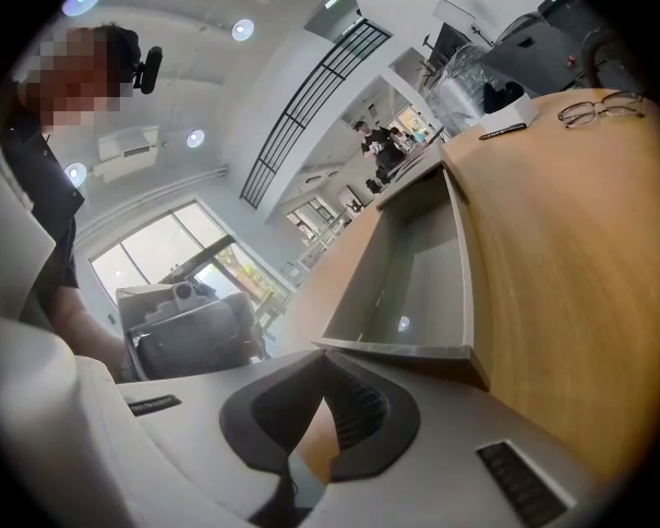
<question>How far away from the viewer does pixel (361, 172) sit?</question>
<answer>749.7cm</answer>
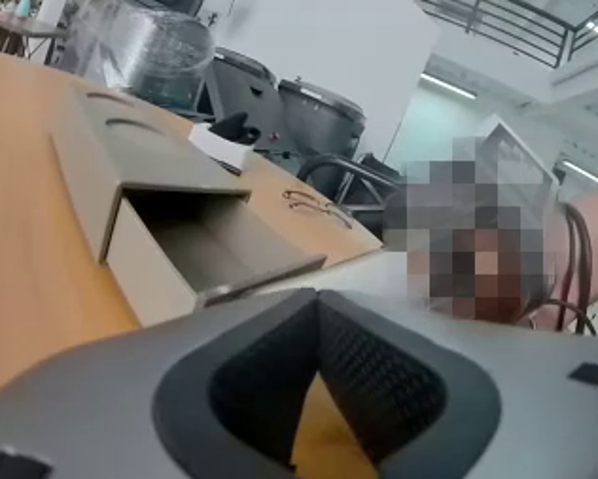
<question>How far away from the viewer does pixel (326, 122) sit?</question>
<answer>156.8cm</answer>
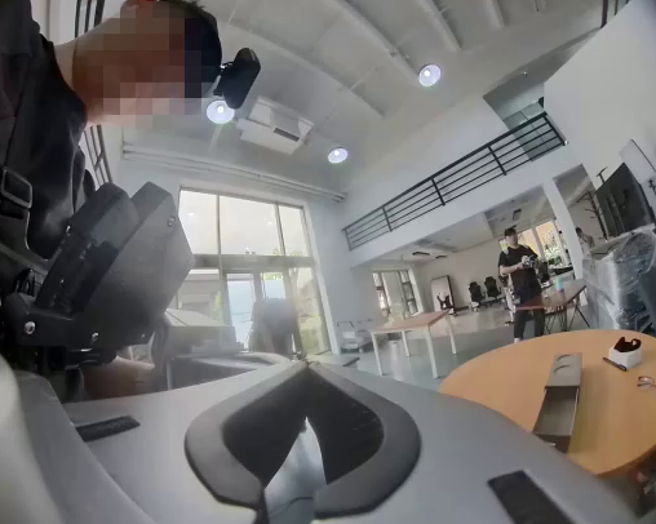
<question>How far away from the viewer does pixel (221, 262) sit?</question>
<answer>421.6cm</answer>
